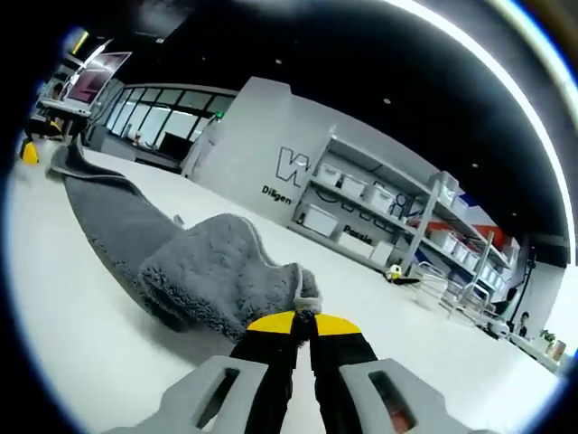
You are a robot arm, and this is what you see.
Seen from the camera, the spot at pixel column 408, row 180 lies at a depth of 2.053 meters.
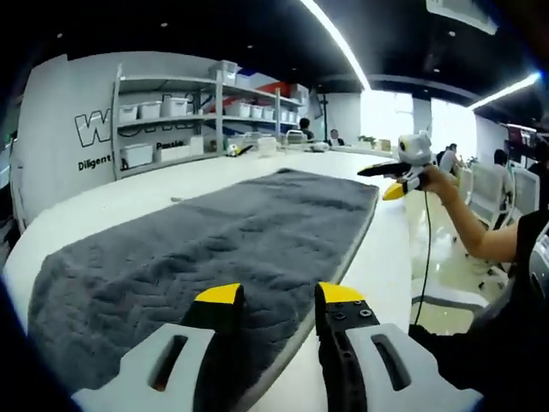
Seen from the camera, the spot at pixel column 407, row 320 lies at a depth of 0.094 meters.
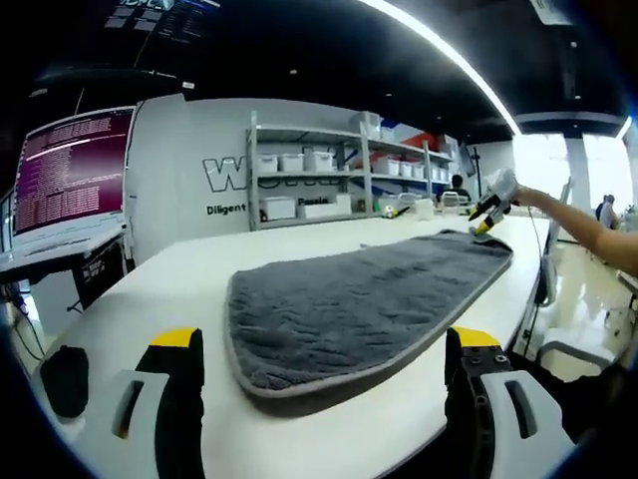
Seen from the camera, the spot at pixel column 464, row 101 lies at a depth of 2.680 meters.
